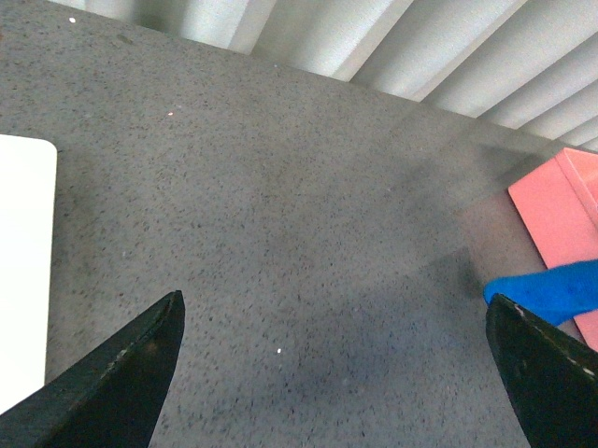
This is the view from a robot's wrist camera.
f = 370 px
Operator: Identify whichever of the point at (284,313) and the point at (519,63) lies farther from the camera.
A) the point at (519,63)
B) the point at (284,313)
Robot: A
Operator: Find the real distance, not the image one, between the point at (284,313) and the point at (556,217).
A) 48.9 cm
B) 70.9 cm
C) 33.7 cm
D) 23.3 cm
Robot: A
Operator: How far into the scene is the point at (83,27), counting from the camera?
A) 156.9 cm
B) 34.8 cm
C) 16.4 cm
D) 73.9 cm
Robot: B
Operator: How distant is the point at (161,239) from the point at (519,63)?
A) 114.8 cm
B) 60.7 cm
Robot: B
